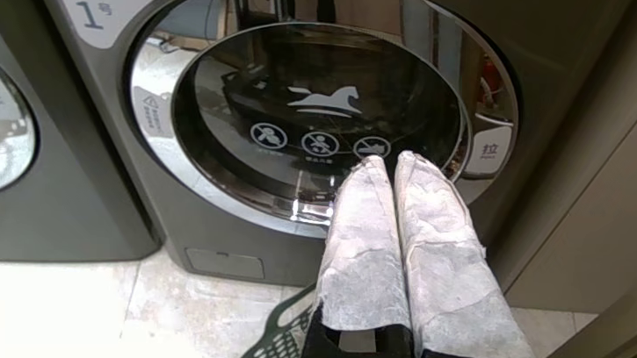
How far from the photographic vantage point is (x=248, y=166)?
2.901 feet

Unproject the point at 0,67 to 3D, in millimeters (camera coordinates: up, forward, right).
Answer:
(149, 788, -423)

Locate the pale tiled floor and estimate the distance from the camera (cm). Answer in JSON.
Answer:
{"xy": [1, 354], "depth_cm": 119.1}

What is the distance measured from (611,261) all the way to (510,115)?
1.573 ft

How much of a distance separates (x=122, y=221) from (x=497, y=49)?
2.692ft

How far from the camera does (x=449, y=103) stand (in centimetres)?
72.3

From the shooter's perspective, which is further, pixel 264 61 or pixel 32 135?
pixel 32 135

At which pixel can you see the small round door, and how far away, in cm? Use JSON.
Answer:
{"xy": [321, 107], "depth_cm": 75.6}

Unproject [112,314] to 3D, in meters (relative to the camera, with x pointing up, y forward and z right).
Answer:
(-0.292, 1.240, -0.439)

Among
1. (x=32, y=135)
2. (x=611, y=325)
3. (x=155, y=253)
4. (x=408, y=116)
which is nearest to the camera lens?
(x=611, y=325)

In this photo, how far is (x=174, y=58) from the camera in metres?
0.706

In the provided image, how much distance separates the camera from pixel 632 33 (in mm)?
656

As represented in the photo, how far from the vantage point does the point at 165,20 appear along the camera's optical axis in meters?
0.656

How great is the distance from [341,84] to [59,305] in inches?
34.76

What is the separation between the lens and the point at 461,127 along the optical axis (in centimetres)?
74.6

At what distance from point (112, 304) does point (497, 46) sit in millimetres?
985

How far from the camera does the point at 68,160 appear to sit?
3.180ft

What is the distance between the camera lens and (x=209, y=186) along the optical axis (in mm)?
930

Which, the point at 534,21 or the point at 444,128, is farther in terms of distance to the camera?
the point at 444,128
